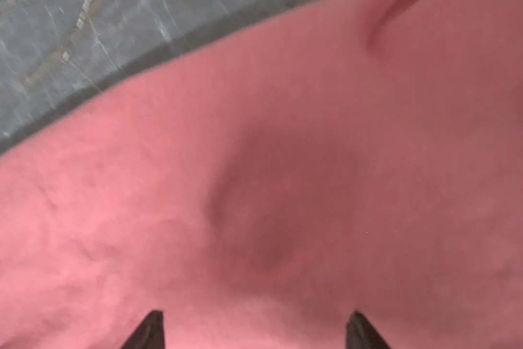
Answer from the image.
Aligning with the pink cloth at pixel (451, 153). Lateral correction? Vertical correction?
Right 61 mm; up 39 mm
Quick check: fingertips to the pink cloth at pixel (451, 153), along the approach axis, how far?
25 mm
